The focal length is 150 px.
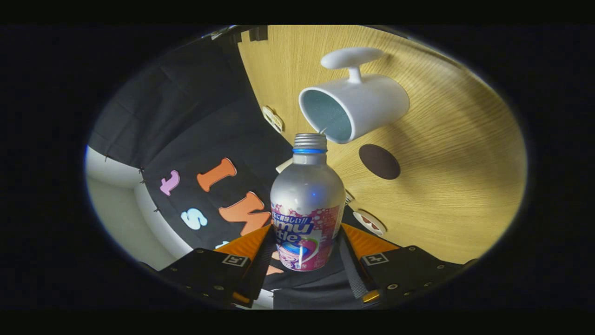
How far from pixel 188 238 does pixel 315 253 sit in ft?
3.343

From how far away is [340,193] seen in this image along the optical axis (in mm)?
109

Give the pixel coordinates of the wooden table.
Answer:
[455,177]

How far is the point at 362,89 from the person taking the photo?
92 mm

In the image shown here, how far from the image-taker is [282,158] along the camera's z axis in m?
0.789

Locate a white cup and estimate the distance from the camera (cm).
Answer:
(357, 109), 9.5 cm

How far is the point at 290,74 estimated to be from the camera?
10.15 inches

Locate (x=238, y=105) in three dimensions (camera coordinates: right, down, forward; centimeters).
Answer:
(-34.9, -43.7, 72.8)

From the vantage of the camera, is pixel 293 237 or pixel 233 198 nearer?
pixel 293 237

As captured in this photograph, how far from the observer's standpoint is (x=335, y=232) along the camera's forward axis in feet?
0.387

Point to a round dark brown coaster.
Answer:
(380, 161)

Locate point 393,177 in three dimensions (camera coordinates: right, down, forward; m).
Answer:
(0.168, 0.007, 0.241)

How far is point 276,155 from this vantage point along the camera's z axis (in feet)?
2.565

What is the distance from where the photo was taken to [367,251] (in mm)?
80

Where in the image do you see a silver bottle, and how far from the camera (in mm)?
(307,200), 99 mm

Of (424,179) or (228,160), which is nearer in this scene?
(424,179)

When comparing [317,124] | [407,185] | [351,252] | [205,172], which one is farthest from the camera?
[205,172]

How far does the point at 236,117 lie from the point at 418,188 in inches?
33.49

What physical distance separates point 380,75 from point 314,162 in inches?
5.12

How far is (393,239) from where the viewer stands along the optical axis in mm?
435

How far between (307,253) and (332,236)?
0.088ft
